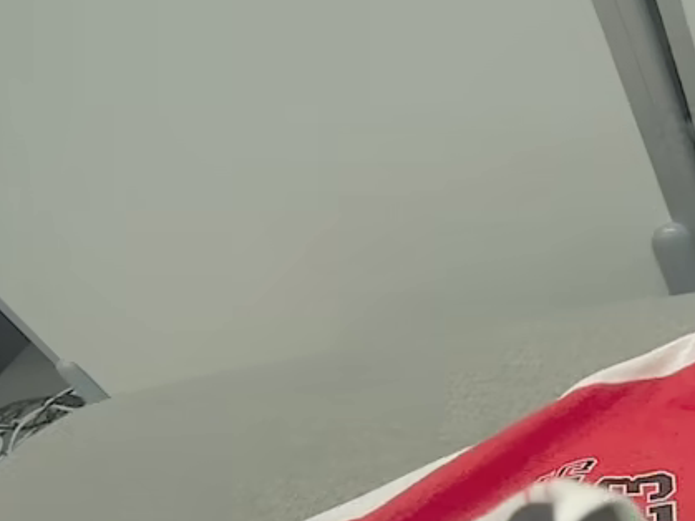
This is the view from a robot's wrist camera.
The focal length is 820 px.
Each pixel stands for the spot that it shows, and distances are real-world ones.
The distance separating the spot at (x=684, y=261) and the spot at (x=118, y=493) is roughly 52.1cm.
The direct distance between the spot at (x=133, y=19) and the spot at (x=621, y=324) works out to 64.1cm.
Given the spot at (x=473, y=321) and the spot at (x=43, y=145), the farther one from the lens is the spot at (x=43, y=145).
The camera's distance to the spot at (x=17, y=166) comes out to 113.0cm.
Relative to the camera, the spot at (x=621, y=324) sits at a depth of 42.7cm.
